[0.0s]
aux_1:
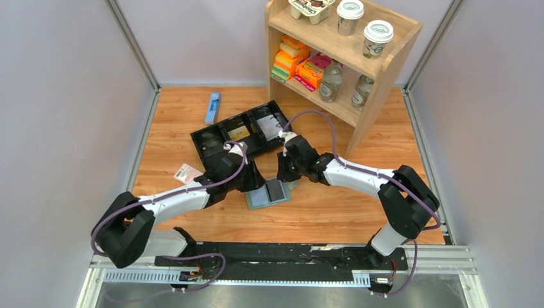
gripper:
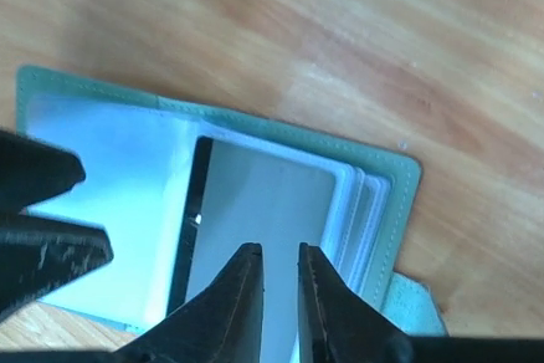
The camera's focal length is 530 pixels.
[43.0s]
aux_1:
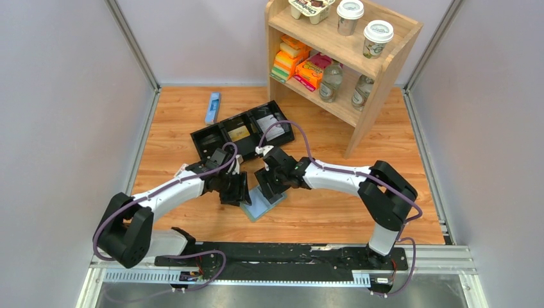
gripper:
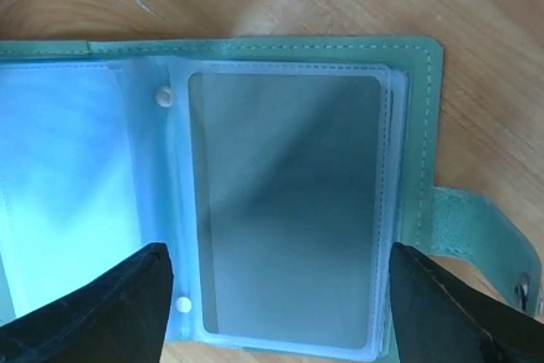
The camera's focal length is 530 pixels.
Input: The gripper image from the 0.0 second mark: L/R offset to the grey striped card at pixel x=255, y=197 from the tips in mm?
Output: 3 left
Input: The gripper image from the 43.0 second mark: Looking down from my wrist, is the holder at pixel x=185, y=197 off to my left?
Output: yep
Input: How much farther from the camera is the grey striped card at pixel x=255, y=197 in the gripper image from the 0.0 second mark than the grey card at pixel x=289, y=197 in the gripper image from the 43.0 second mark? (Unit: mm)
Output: 39
